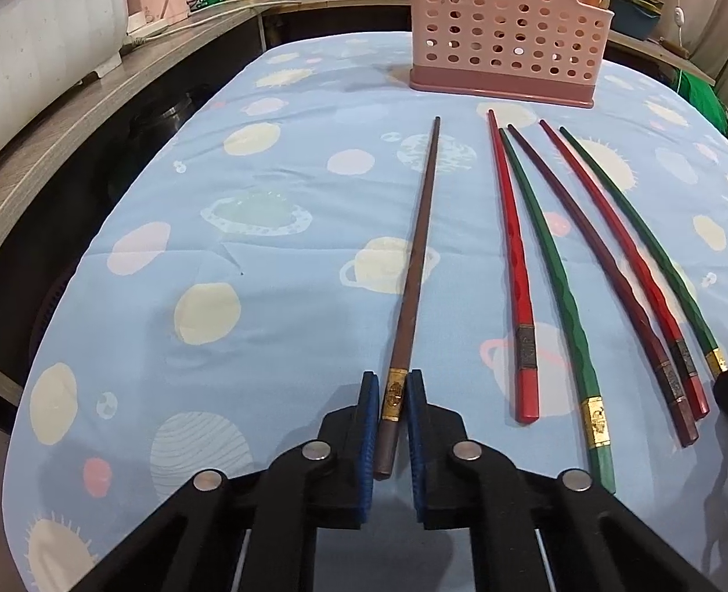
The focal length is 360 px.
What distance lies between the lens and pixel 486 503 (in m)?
0.059

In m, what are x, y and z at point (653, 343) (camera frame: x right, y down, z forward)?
(0.129, 0.022, 0.120)

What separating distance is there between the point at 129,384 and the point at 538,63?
0.370m

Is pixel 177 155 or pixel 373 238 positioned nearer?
pixel 373 238

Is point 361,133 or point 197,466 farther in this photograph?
point 361,133

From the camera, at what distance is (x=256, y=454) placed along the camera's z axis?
4.60 inches

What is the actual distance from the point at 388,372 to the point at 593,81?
1.083 ft

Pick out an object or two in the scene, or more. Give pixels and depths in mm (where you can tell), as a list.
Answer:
- red chopstick (513, 261): 155 mm
- wooden counter (72, 104)
- brown chopstick (420, 237): 170 mm
- pink perforated utensil holder (507, 34): 221 mm
- white tub (14, 46)

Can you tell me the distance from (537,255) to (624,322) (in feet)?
0.180

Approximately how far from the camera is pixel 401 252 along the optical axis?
0.546ft

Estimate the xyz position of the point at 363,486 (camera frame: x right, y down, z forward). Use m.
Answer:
(-0.001, 0.043, 0.072)

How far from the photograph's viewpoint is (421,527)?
0.098 meters

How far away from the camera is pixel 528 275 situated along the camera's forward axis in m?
0.152

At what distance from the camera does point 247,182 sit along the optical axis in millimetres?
211

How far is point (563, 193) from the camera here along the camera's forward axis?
0.593ft

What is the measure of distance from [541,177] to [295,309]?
0.549ft

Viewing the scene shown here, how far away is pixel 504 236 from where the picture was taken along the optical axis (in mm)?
168

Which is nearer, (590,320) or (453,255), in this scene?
(590,320)
